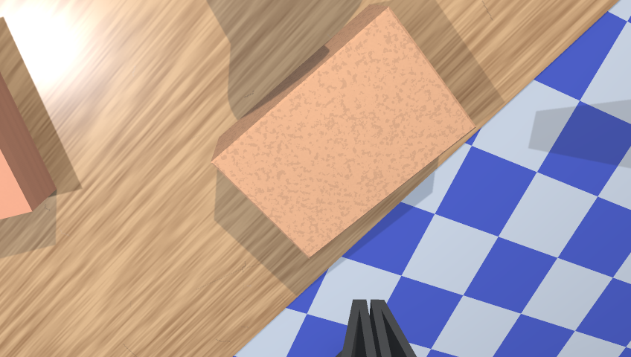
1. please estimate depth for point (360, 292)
23.0 cm.
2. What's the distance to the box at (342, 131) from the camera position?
16.2 cm.
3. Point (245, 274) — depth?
21.7 cm.
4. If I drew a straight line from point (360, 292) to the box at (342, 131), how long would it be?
10.0 cm.
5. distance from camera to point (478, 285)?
23.5 cm.
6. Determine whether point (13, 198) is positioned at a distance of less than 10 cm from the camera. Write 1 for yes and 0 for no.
0
